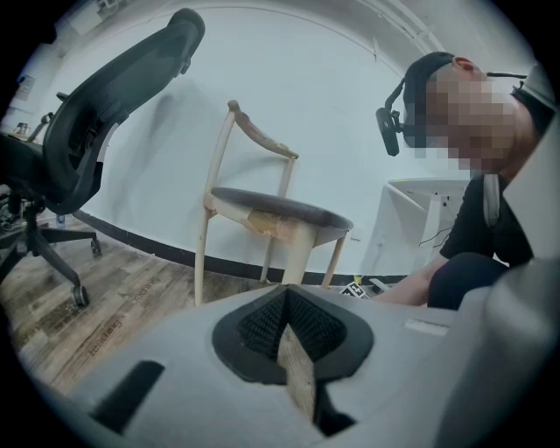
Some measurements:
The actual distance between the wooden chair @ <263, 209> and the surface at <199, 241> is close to 0.27 m.
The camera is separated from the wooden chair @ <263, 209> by 0.19 m.
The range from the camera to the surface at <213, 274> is 0.60 m.
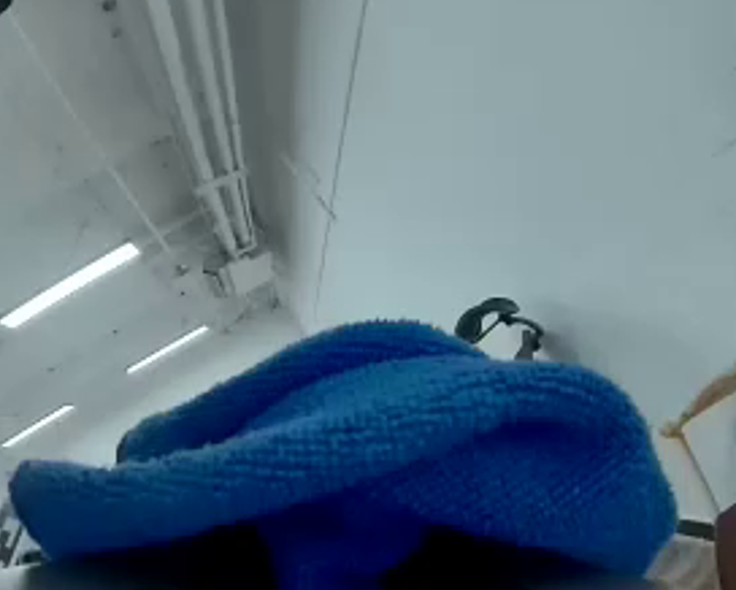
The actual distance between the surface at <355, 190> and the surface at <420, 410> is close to 2.20 m.
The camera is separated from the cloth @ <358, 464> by 0.07 m.
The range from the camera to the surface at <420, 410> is 0.07 m.
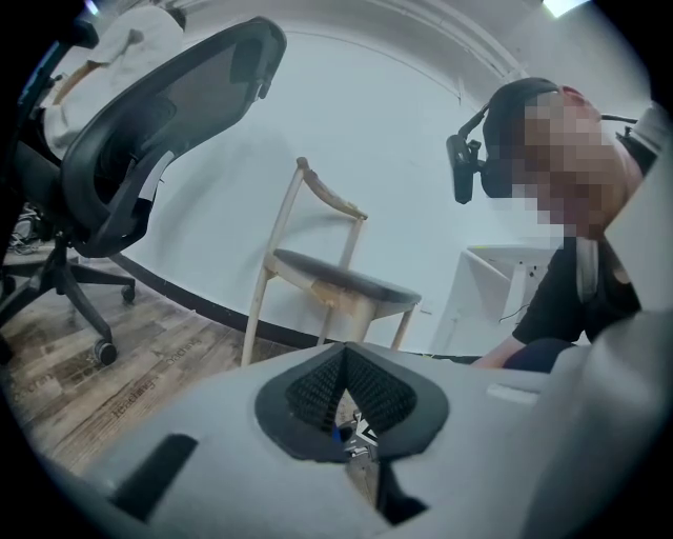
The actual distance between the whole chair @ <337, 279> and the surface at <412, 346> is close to 0.81 m.
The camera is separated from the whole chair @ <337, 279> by 0.24 m.
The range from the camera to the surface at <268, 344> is 0.62 m.
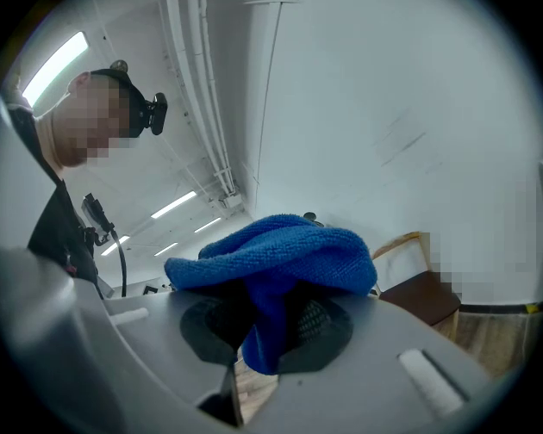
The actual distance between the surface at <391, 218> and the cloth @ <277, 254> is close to 0.90 m.
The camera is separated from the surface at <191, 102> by 1.06 m.
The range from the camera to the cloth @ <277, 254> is 0.07 m.
